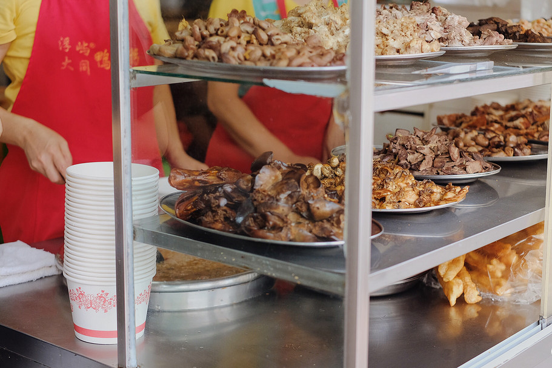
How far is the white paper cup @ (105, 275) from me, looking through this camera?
1402 millimeters
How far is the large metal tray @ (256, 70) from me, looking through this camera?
1243 millimeters
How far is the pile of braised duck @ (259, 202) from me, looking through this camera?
1298 millimeters
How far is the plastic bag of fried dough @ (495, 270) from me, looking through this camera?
1763 millimeters
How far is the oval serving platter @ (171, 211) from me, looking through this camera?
1381 millimeters
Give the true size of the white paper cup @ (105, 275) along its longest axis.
123 millimeters
